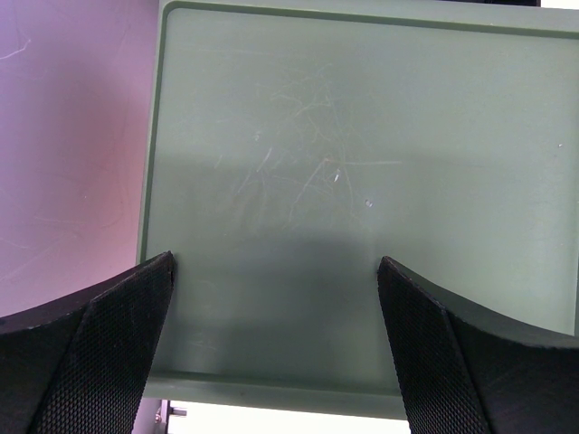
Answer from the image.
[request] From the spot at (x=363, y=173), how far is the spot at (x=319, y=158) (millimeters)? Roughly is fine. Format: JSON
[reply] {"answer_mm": 20}
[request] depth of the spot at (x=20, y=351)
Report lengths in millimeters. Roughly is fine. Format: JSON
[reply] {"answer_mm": 66}
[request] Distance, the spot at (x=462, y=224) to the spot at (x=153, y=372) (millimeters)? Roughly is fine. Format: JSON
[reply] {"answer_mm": 147}
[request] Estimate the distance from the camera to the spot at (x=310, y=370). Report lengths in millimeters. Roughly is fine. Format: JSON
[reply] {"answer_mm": 150}
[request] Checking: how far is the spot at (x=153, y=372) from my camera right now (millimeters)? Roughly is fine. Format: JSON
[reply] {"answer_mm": 149}
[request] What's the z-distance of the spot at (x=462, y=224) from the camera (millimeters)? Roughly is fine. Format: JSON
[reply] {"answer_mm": 151}
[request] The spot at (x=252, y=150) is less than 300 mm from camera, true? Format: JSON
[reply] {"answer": true}
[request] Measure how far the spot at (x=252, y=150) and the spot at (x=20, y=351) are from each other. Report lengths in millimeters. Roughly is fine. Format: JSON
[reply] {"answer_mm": 108}
